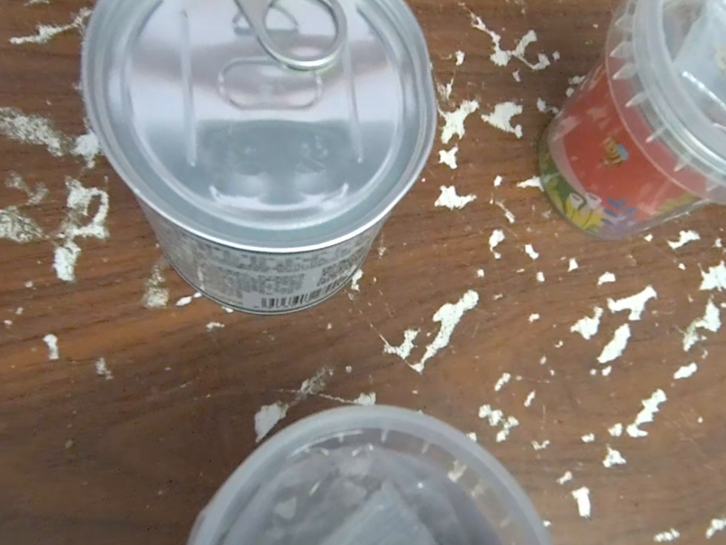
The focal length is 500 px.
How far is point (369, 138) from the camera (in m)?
0.113
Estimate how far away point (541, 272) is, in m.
0.183
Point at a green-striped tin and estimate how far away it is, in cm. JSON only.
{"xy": [259, 104], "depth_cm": 10.9}
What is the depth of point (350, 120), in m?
0.113
